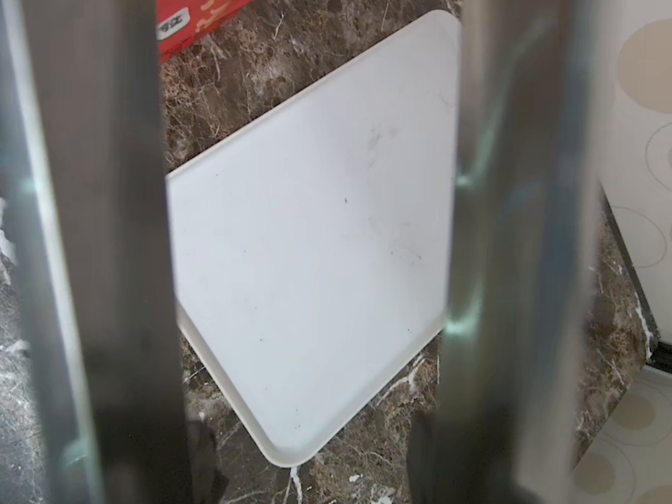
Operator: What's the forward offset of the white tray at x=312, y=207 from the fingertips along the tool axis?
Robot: 282 millimetres.
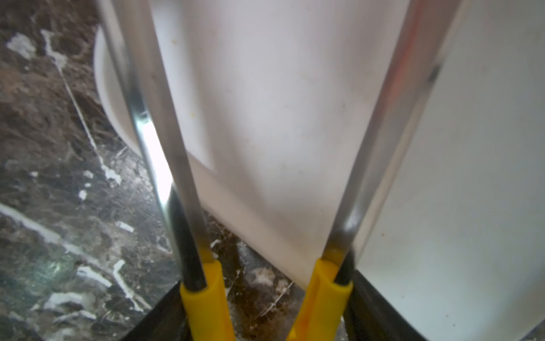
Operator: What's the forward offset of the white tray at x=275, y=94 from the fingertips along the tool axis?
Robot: 30 millimetres.
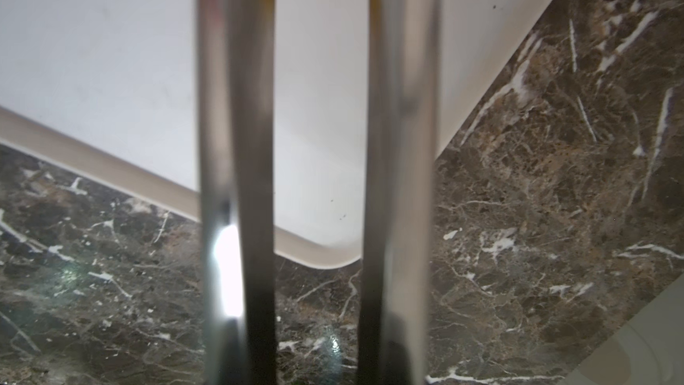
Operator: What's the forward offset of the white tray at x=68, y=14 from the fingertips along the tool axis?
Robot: 74 millimetres.
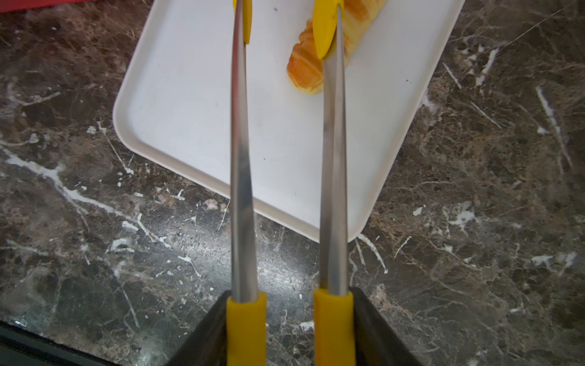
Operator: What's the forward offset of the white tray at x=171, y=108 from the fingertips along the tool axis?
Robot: 156 millimetres.
